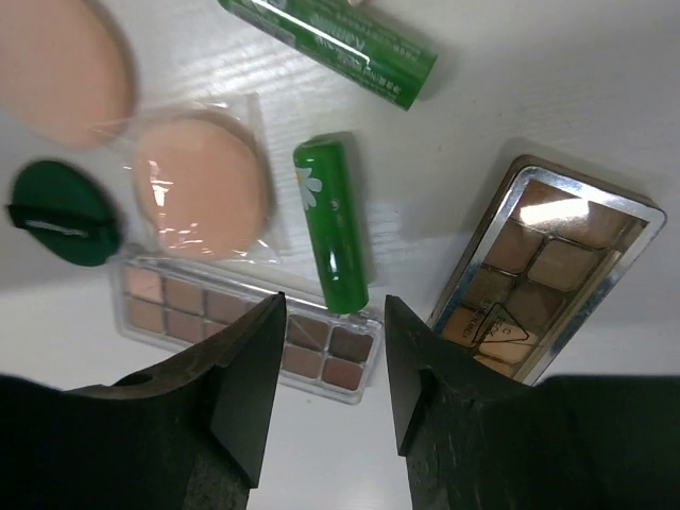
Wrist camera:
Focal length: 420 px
(1) the depth at the green tube located at <332, 223>? No need to be exact.
Solution: about 15 centimetres
(2) Report the depth value at the dark-green disc located at <62, 210>. No need to be exact.
Solution: about 19 centimetres
(3) From the viewpoint of this shot, is the point at <140, 170> under 7.7 centimetres away?
Solution: no
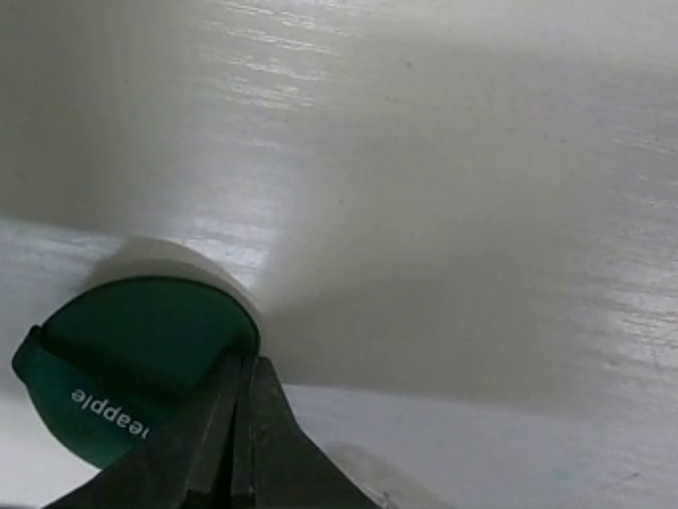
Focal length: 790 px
(4) the depth at the disc located at <126, 350>? No need to be exact.
Solution: about 15 centimetres
(5) Report the depth value at the point at <655, 284>. No need to be exact.
Solution: about 13 centimetres
(6) From the viewpoint of this shot, is the point at <349, 410> under 30 centimetres away?
Solution: yes
